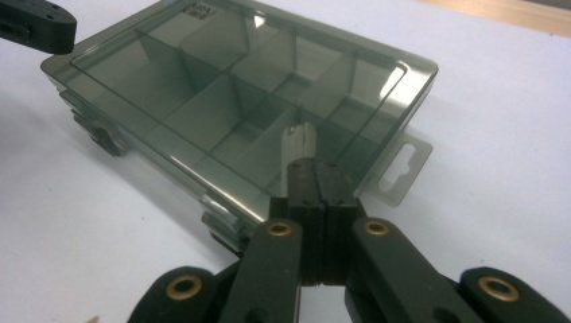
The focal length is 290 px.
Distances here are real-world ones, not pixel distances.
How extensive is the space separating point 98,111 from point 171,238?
3.18 inches

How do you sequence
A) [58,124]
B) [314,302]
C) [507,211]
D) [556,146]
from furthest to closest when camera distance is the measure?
[58,124] → [556,146] → [507,211] → [314,302]

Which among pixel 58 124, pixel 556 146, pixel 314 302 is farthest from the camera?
pixel 58 124

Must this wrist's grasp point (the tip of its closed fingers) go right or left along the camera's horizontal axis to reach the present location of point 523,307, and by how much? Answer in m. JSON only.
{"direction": "right", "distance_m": 0.032}

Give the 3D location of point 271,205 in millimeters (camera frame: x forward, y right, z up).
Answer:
(85, -4, -13)

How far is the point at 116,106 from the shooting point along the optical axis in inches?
6.27

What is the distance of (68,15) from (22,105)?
4.24 inches

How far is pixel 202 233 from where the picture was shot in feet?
0.532

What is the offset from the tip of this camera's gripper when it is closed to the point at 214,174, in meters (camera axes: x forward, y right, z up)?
(0.016, -0.040, 0.001)

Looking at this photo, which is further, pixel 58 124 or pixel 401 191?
pixel 58 124

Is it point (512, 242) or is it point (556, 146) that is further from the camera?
point (556, 146)

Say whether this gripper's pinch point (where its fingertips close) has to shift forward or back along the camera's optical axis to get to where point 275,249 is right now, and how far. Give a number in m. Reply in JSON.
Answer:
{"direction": "back", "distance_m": 0.050}

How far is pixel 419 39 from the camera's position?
0.253m

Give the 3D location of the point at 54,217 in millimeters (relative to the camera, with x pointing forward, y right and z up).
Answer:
(172, -136, -33)

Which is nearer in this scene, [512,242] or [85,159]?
[512,242]

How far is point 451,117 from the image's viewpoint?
0.660 feet

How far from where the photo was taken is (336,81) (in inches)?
7.25

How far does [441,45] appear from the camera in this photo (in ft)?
0.812

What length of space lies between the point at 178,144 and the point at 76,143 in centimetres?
11.5

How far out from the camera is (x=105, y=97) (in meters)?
0.164

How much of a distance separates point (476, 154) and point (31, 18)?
0.880ft

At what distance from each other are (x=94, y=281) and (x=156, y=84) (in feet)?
0.397

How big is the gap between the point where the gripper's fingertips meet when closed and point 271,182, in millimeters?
20

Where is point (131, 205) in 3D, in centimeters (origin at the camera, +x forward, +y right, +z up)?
(17.4, -9.2, -2.6)

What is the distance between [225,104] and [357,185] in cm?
10.4

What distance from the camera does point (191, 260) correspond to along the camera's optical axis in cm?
15.4

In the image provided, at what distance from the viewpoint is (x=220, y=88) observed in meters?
0.169
